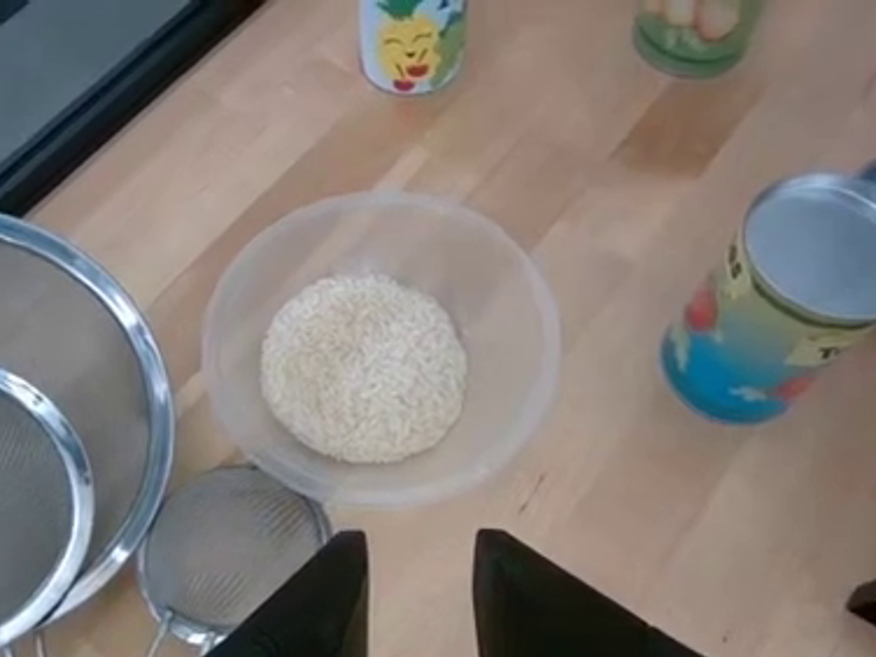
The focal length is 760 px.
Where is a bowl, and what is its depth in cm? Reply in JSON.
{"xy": [411, 236], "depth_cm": 37.3}
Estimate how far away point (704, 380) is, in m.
0.346
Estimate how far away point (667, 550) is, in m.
0.341
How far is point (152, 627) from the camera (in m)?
0.329
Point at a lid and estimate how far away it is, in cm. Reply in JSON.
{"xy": [835, 236], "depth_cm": 29.1}
